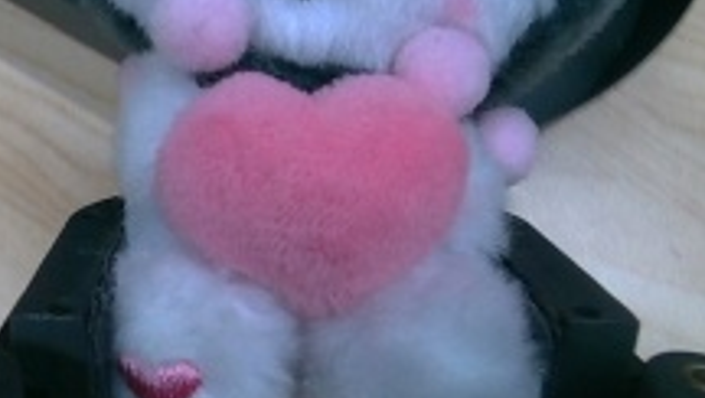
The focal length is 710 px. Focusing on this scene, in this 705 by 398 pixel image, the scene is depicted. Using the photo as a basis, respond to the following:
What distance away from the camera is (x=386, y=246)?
0.230 ft

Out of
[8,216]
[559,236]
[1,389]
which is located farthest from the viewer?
[559,236]

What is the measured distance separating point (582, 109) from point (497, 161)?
12.6 cm

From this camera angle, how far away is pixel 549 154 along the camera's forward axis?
7.82 inches

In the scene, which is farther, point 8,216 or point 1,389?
point 8,216

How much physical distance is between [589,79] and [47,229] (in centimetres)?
14.4

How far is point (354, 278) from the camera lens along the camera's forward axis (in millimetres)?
70

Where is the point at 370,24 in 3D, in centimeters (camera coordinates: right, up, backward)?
(0.2, 1.8, -7.5)

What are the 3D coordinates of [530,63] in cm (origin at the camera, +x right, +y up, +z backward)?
(1.9, 1.5, -8.4)

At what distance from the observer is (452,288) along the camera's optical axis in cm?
7.4

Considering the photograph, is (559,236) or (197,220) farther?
(559,236)

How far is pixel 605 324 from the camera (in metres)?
0.077

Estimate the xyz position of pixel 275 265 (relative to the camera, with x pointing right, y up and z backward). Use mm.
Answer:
(-8, -7, -69)

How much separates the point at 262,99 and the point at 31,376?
0.037 meters

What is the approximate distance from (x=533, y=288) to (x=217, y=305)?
0.036m

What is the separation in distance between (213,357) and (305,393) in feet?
0.036

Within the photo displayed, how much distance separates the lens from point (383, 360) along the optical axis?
0.230 ft

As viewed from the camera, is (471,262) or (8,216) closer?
(471,262)

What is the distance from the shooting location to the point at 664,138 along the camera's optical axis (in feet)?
0.673

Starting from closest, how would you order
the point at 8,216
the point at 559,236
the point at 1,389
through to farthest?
the point at 1,389 → the point at 8,216 → the point at 559,236

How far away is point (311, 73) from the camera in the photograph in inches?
2.99

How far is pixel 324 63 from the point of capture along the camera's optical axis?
0.248 feet
